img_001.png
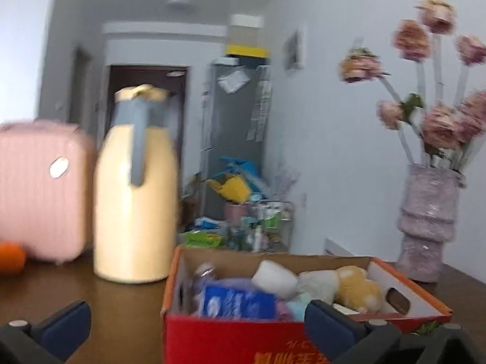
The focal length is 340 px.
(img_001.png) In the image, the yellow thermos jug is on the left.
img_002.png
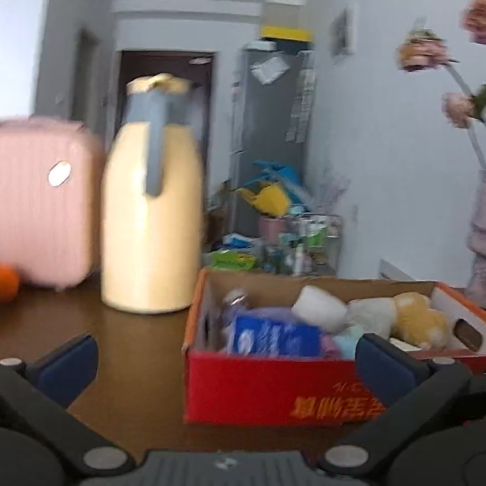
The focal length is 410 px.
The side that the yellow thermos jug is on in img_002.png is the left.
